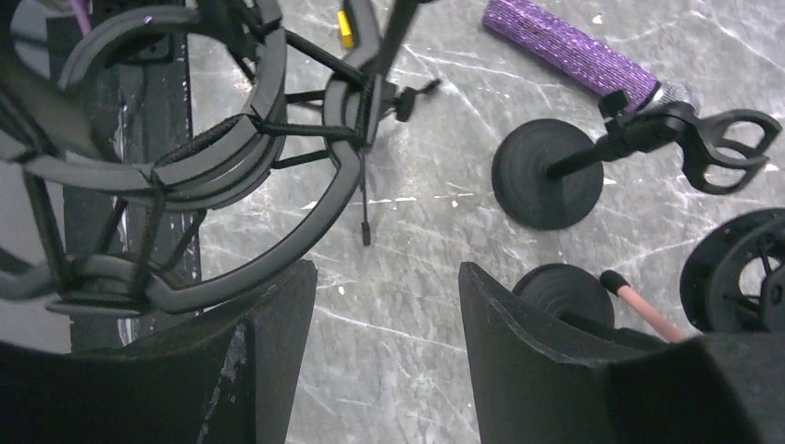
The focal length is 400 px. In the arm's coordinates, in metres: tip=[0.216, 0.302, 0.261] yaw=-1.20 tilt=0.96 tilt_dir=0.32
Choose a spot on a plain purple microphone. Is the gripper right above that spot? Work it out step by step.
Plain purple microphone: pixel (573, 51)
Going straight down, the gripper lands at: (377, 260)
Error right in the image: about 0.192 m
Error up in the image: about 0.205 m
Image right, in the arm's axes = (cos(yaw), sin(yaw)) = (cos(-1.20), sin(-1.20)) = (0.362, -0.932)
Image up, in the arm's axes = (-sin(yaw), cos(yaw)) = (0.932, 0.362)
Move = error right * image right + error up * image up = 0.192 * (0.362, -0.932) + 0.205 * (0.932, 0.362) = (0.261, -0.105) m
Goal = tip + move = (0.216, 0.302) + (0.261, -0.105) = (0.477, 0.197) m
Distance to move = sqrt(0.261^2 + (-0.105)^2) = 0.281 m
Lined up (within 0.02 m)? 0.281 >= 0.02, so no
